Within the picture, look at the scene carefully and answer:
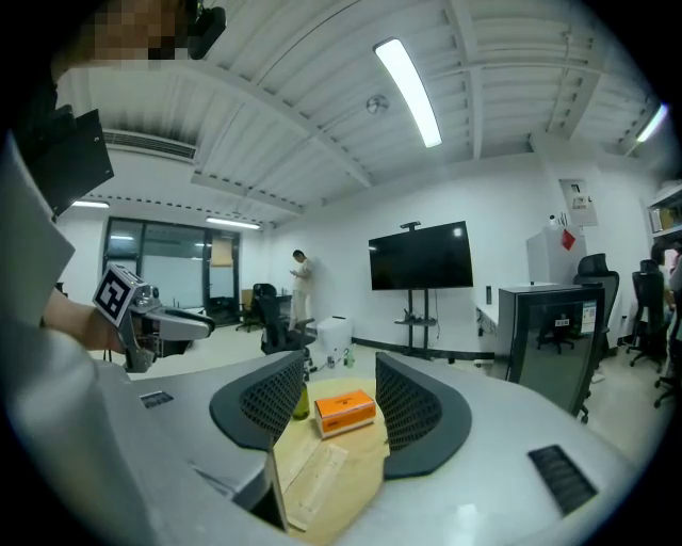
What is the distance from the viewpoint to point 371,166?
355.7 cm

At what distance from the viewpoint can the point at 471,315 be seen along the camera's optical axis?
2.633 meters

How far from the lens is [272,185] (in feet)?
13.895

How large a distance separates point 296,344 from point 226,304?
16.931 ft

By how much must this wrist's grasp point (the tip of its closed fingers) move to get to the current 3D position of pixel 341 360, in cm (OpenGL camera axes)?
(18.6, -175.8, -314.8)

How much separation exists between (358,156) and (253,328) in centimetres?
640.0

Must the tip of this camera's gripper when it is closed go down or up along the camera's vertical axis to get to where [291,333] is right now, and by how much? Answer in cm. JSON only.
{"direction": "down", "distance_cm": 88.9}

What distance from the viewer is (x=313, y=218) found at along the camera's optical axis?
5.382 meters

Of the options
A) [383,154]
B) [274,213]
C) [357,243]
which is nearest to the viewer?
[383,154]

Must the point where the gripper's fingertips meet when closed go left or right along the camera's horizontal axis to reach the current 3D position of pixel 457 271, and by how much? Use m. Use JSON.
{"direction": "right", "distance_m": 2.106}

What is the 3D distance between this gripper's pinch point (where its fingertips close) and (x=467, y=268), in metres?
3.063

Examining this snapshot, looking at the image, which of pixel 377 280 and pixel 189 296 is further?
pixel 189 296

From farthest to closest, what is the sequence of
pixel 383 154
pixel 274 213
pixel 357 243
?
1. pixel 274 213
2. pixel 357 243
3. pixel 383 154

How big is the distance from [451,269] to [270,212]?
247.94 inches

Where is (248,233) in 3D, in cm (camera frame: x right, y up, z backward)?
(-385.8, 205.0, -668.7)

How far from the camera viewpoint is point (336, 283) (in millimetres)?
4675

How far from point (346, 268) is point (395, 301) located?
5.344 ft

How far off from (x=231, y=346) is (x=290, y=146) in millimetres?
5232

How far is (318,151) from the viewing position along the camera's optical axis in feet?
10.158

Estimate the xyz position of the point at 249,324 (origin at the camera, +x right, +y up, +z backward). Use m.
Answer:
(-3.147, -1.770, -5.530)

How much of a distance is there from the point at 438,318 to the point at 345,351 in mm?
2239

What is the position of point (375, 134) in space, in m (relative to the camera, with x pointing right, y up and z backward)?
(0.856, 2.894, -2.557)

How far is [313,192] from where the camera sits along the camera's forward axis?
4.815 meters

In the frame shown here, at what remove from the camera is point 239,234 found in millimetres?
6483

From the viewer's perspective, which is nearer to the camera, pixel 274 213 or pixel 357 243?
pixel 357 243

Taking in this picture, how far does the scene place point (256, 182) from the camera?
398.7 cm

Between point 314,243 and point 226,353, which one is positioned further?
point 314,243
